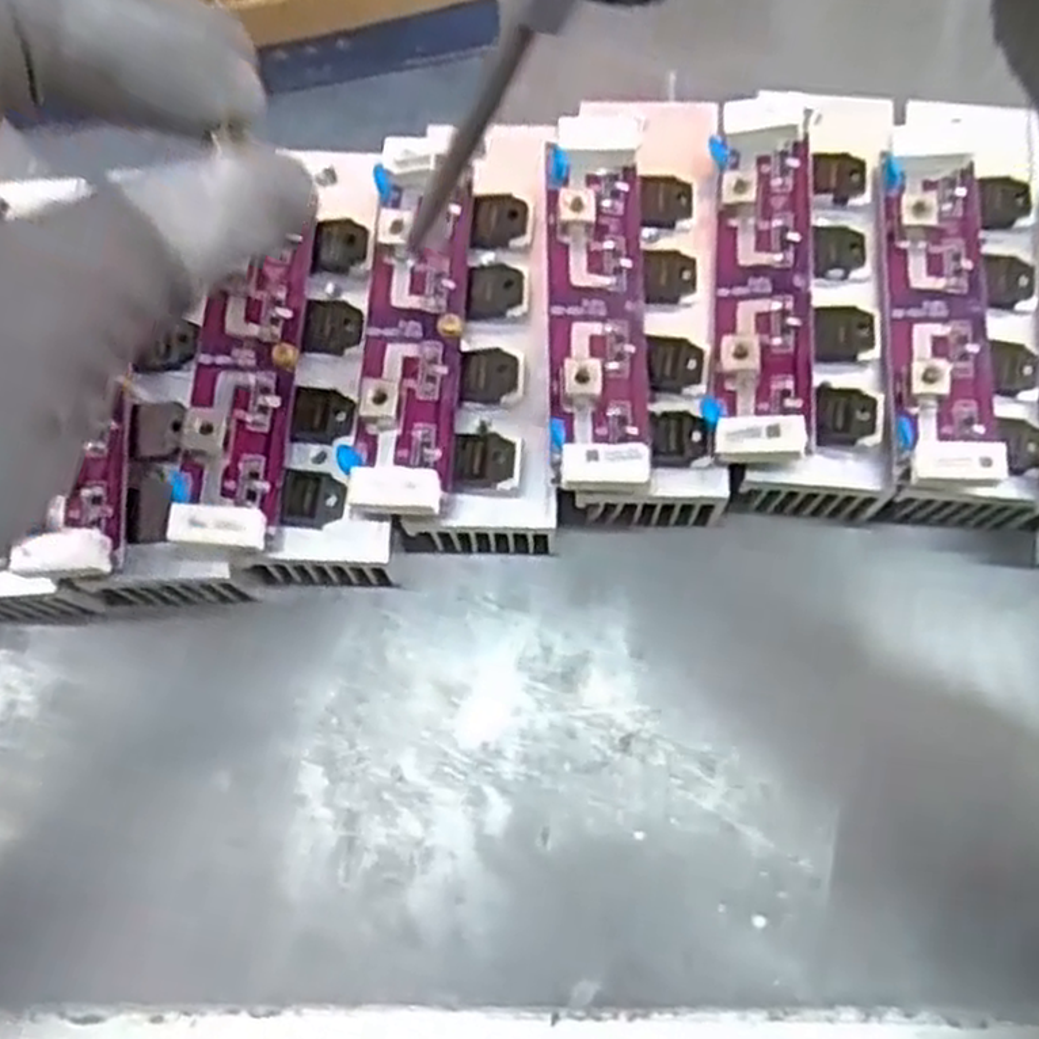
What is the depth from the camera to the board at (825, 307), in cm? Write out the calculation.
Edge pixels: (803, 93), (803, 518)
Physical span parallel to the image plane: about 12.4 cm
Span in the image = 518 - 93 = 425 px
Focal length: about 1050 px
Depth = focal length * physical span / span in the image = 1050 * 12.4 / 425 = 30.6 cm
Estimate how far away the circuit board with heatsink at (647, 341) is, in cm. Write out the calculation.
Edge pixels: (631, 103), (642, 528)
Physical span parallel to the image plane: about 12.4 cm
Span in the image = sqrt((642 - 631)^2 + (528 - 103)^2) = 425 px
Depth = focal length * physical span / span in the image = 1050 * 12.4 / 425 = 30.6 cm
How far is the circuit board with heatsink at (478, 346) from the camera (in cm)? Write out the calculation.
Edge pixels: (494, 127), (494, 553)
Physical span parallel to the image plane: about 12.3 cm
Span in the image = 553 - 127 = 426 px
Depth = focal length * physical span / span in the image = 1050 * 12.3 / 426 = 30.3 cm
